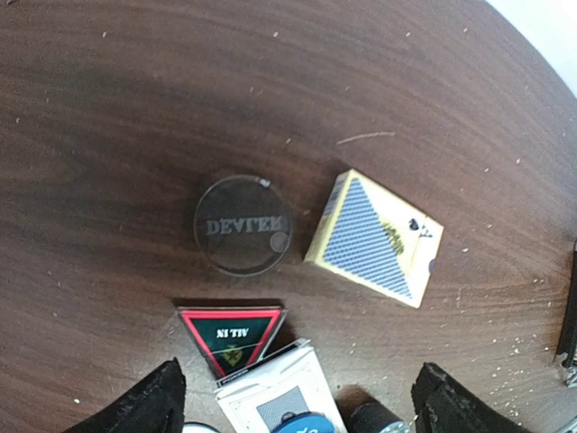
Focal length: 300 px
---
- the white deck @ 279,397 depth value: 6.1 in.
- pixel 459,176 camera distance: 10.0 in.
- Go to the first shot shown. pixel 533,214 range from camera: 11.9 in.
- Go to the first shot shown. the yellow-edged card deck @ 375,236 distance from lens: 7.6 in.
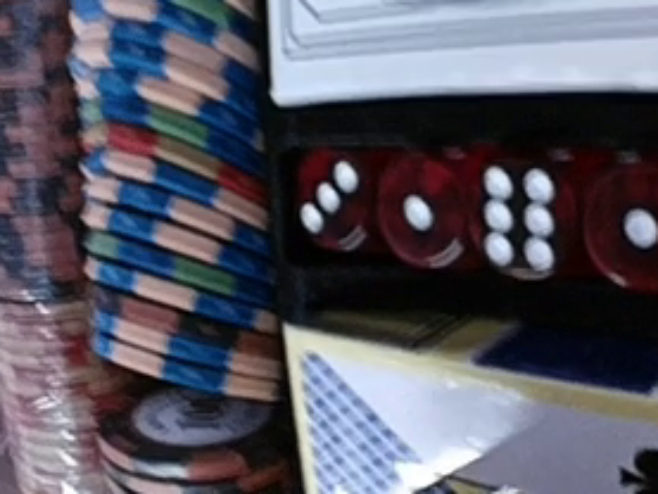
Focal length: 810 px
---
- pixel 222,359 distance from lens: 5.0 in.
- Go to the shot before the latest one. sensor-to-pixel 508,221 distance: 11.0 in.
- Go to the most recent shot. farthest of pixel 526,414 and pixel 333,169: Pixel 333,169.
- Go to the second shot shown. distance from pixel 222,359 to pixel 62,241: 1.8 in.
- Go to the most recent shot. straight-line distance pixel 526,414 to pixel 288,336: 1.6 in.
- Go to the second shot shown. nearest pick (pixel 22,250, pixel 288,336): Pixel 288,336.
